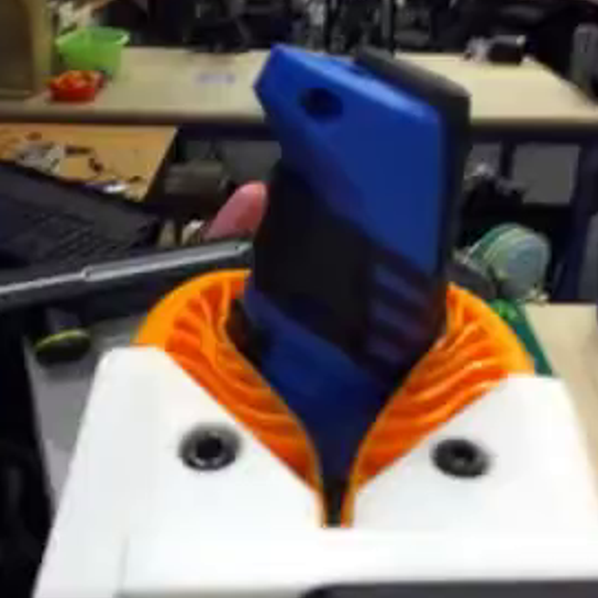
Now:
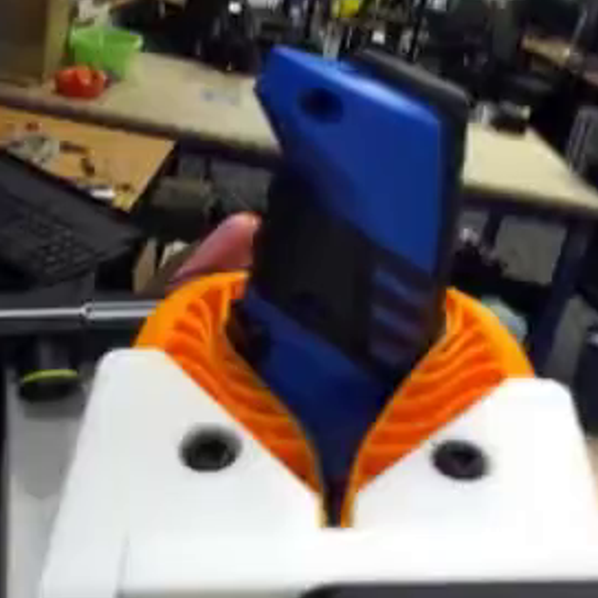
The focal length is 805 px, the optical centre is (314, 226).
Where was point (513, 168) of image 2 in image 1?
[517, 97]
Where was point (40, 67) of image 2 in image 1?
[33, 78]
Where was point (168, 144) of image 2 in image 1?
[170, 131]
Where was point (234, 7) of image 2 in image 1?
out of view
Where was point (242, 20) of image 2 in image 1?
out of view
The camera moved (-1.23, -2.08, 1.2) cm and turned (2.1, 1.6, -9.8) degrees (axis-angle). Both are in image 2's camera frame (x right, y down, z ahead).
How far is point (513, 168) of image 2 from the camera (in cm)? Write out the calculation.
In image 1: (517, 97)
Lens distortion: small
With the camera's turn undone = (517, 97) rotated by (-2.1, -1.6, 9.8) degrees = (509, 162)
Disparity in y = 162 - 168 = -6 px, too small to triangulate
Depth by eye ≈ 218.2 cm
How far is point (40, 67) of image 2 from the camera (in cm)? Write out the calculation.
In image 1: (33, 78)
Lens distortion: small
With the camera's turn undone = (33, 78) rotated by (-2.1, -1.6, 9.8) degrees = (37, 59)
Disparity in y = 59 - 67 = -8 px, too small to triangulate
Depth by eye ≈ 209.8 cm
